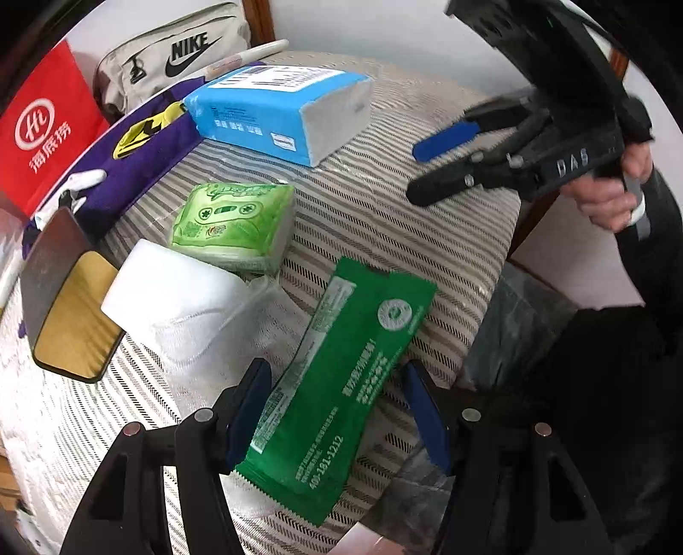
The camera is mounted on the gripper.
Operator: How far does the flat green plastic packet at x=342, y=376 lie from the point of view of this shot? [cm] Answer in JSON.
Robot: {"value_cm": 11.5}
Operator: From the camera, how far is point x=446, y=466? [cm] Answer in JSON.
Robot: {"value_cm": 5.9}
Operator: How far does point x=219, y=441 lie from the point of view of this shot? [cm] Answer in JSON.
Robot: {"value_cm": 6.4}
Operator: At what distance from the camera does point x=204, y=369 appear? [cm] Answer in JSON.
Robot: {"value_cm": 9.9}
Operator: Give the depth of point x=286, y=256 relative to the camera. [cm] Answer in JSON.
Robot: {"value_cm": 15.2}
